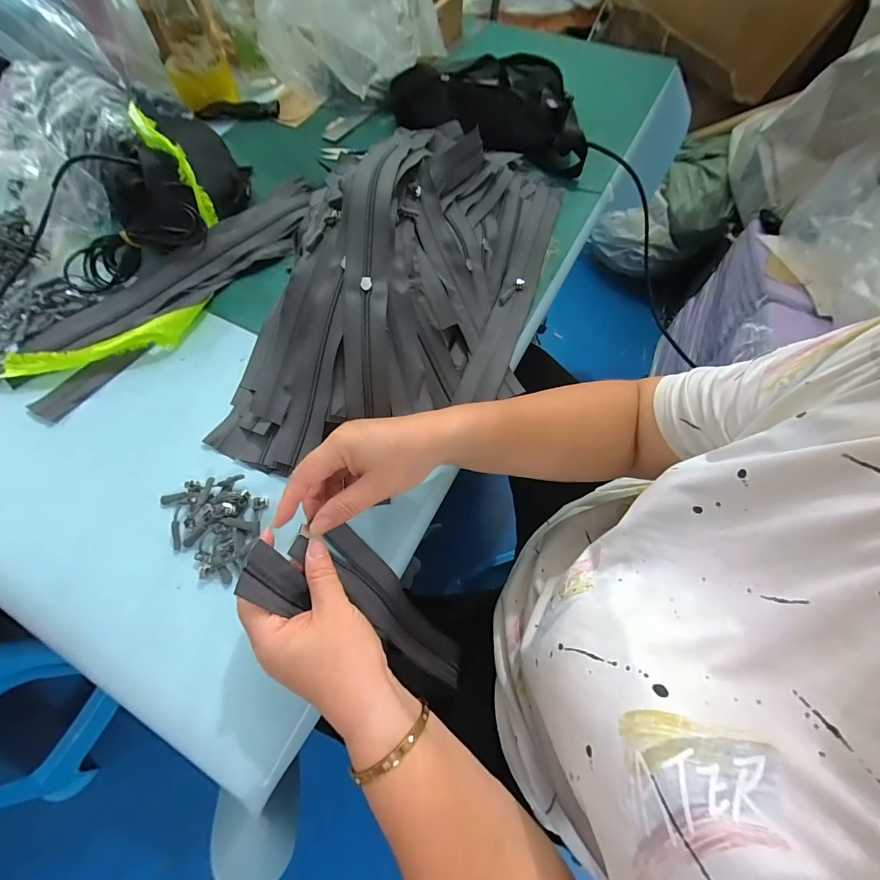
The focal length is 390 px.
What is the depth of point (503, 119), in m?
0.536
